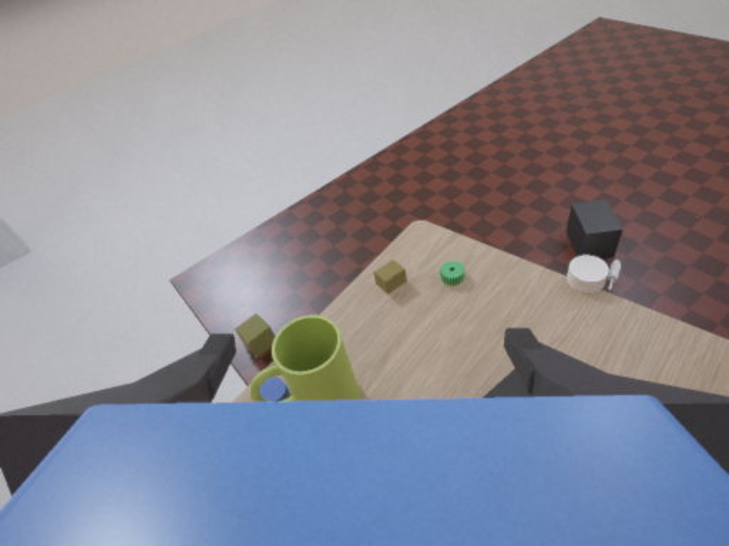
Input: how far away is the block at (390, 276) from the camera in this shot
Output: 582 mm.
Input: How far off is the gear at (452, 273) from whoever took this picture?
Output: 583 mm.
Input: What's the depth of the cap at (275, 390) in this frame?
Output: 508 mm.
